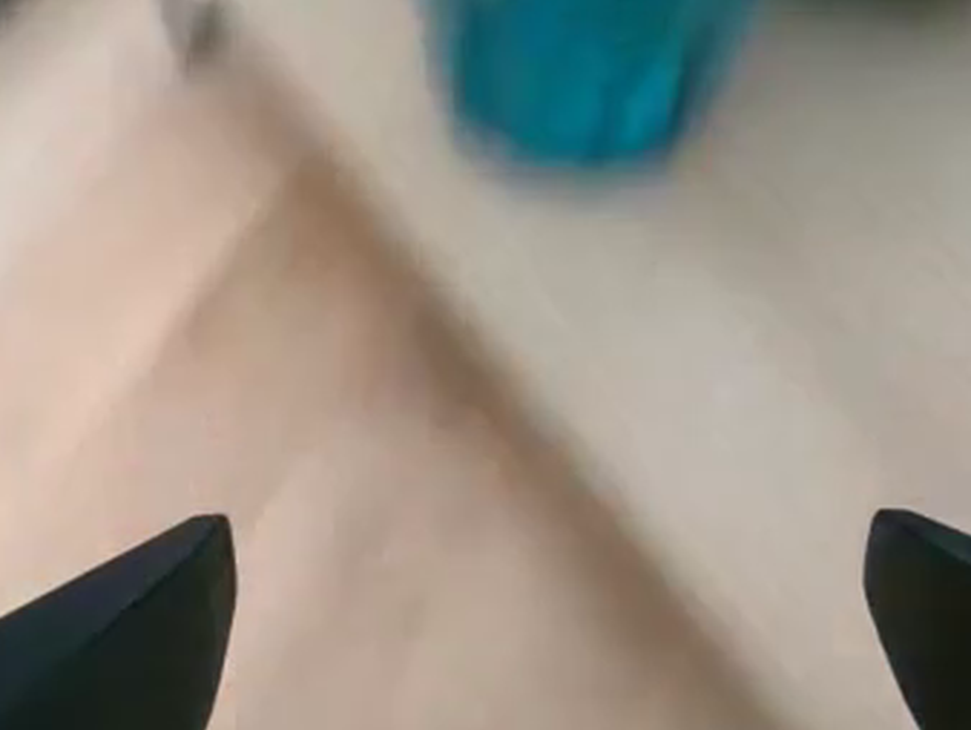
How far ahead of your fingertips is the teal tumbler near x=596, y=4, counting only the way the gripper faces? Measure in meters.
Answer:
0.075 meters.
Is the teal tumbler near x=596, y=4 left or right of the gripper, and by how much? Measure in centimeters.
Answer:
Right 1.1 centimeters.
